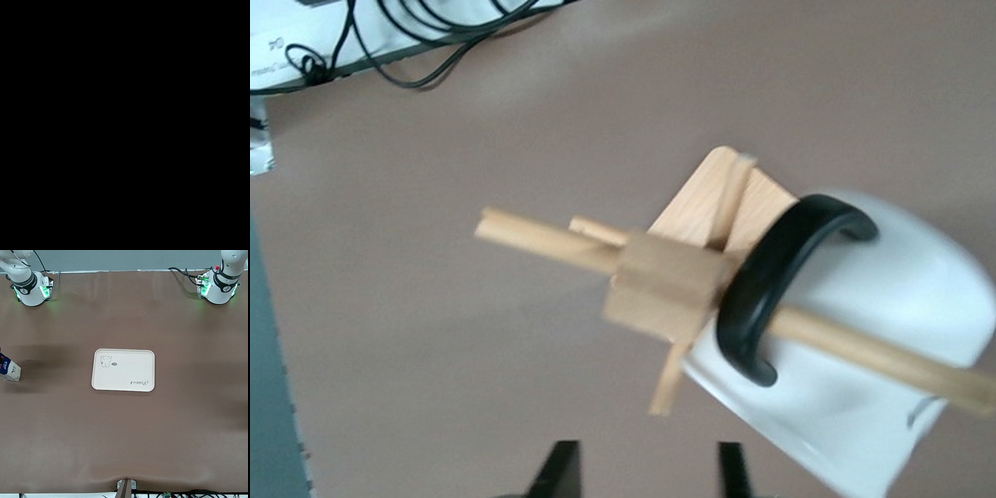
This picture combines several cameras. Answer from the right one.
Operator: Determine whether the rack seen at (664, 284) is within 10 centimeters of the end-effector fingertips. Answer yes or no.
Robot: yes
